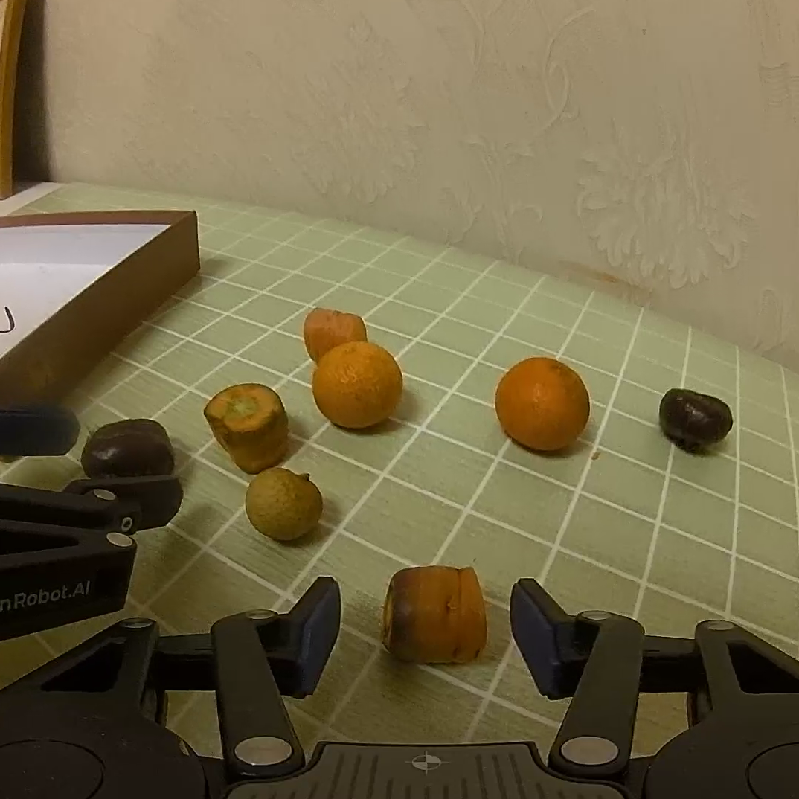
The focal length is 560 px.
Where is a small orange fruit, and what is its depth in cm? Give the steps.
Pixel: (540, 401)
Edge pixels: (495, 404), (589, 404)
Size in the image = 589 − 495 = 94 px
True size ≈ 4.2 cm
Distance from the camera = focal length × true size / size in the image = 560 × 4.2 / 94 = 25.0 cm
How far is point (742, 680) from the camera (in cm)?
7.6
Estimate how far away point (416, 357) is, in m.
0.300
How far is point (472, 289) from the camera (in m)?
0.365
